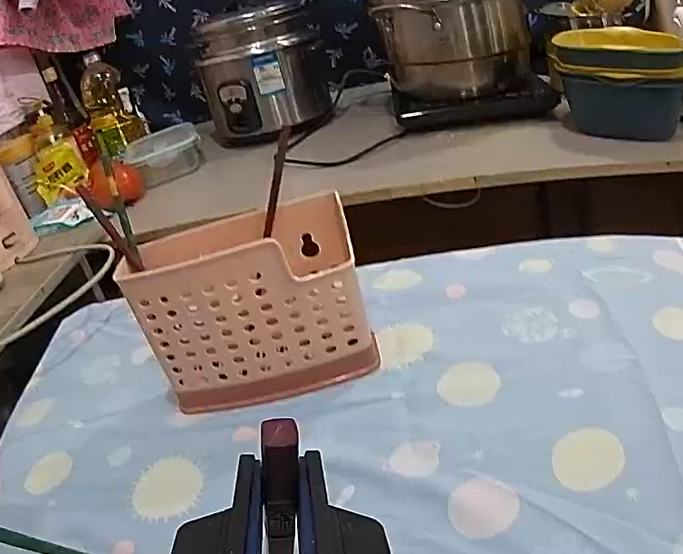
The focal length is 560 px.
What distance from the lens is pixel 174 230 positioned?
820 mm

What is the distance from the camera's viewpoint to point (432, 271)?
23.34 inches

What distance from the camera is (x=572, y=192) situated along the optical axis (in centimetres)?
84.5

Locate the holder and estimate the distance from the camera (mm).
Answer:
(252, 315), 438 mm

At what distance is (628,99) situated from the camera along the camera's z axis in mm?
703

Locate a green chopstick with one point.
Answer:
(43, 546)

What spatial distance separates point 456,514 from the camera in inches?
13.16

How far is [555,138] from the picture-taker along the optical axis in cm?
80.2

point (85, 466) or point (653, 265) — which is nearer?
point (85, 466)

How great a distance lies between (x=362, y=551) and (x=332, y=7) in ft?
4.201

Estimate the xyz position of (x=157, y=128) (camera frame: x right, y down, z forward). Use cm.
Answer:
(-49.1, -41.3, 143.8)

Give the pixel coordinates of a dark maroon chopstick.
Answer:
[282, 444]

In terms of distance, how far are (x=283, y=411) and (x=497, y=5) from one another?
2.367 ft

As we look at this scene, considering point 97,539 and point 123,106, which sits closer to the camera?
point 97,539

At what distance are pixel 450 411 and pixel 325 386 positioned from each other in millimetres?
114

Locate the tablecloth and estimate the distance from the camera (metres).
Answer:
(597, 543), 0.288 metres

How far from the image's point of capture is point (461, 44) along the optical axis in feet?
2.734

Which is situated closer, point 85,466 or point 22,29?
point 85,466

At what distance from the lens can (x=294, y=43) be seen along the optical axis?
0.989 metres

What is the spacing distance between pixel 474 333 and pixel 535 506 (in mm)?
191

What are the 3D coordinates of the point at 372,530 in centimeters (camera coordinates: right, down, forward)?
(0.6, 4.3, 8.8)
